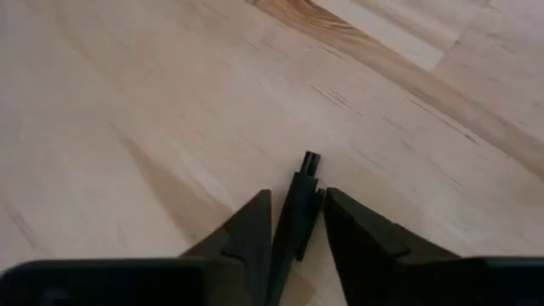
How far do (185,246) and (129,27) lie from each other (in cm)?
9.9

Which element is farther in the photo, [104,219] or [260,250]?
[104,219]

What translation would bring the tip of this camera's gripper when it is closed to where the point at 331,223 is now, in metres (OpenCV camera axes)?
(0.008, 0.006, -0.015)

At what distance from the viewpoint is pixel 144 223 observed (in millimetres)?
114

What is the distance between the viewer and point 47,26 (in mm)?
133

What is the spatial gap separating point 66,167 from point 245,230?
0.105 m

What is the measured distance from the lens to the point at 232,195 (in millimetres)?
106

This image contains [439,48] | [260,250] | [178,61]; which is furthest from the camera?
[178,61]

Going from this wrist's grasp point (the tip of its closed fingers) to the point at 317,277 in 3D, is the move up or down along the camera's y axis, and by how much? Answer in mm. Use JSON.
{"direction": "down", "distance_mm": 25}

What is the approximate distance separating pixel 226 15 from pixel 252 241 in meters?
0.091

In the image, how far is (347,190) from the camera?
97 mm

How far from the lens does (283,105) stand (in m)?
0.104

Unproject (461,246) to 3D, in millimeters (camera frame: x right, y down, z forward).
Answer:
(59, 30, 88)

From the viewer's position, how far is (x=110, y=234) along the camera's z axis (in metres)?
0.117

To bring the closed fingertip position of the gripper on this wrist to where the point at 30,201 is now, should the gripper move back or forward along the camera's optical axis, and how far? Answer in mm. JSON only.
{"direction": "forward", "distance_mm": 19}

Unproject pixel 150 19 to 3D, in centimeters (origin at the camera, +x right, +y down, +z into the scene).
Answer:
(-5.6, -5.9, 12.0)

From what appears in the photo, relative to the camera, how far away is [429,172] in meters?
0.091

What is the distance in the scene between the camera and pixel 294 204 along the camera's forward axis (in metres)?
0.095

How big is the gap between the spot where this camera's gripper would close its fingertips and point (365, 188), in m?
0.025

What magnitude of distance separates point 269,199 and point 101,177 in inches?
3.11

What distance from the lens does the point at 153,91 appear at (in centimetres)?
11.7

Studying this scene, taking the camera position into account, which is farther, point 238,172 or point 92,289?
point 238,172

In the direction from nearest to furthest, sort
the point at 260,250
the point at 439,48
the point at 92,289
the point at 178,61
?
the point at 92,289
the point at 260,250
the point at 439,48
the point at 178,61

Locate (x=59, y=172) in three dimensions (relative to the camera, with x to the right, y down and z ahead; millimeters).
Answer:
(-101, 9, 125)

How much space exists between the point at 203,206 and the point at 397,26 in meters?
0.098

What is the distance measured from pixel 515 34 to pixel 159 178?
0.451ft

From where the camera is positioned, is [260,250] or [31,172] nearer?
[260,250]
